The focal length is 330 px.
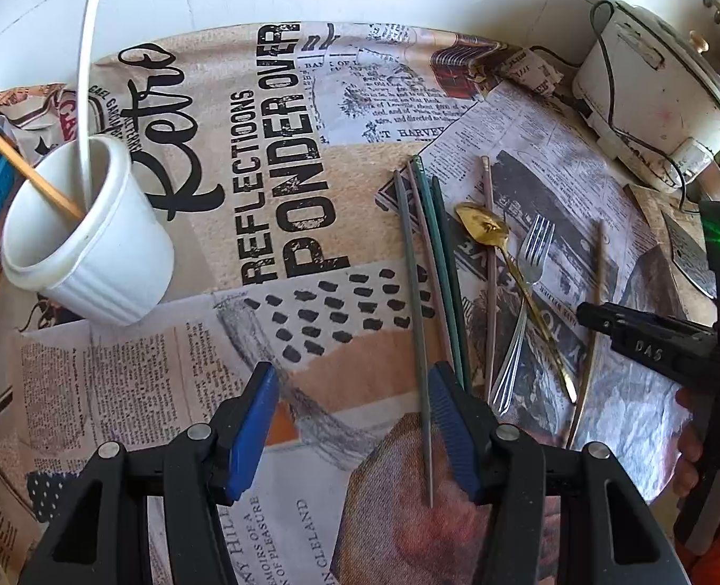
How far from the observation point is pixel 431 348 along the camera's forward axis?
199 mm

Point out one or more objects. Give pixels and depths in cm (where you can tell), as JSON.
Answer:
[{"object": "silver fork", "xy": [534, 258], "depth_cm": 23.7}, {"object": "white ribbed cup", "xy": [89, 243], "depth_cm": 10.3}, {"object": "gold spoon", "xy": [492, 232], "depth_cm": 23.0}, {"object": "wooden chopstick", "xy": [10, 155]}, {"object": "white rice cooker", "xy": [655, 95]}, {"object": "newspaper-print cloth", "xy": [275, 158], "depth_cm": 23.7}]

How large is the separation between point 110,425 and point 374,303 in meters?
0.194

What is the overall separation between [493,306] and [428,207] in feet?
0.283

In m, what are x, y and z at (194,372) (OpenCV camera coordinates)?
(-0.099, 0.049, 0.173)

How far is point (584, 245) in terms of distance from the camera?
255 millimetres

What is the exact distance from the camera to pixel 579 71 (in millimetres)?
319

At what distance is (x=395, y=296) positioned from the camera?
209 mm

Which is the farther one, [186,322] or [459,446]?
[186,322]

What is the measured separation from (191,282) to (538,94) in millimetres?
487

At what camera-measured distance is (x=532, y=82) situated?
319mm

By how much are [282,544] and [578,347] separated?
0.252 meters

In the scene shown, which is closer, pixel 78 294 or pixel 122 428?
pixel 78 294

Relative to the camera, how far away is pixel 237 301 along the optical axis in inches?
7.60

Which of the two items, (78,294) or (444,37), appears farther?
(444,37)

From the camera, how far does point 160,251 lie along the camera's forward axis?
0.172 meters

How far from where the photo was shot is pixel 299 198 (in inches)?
8.90

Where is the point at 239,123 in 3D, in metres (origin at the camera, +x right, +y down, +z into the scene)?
(-0.107, -0.150, 0.247)
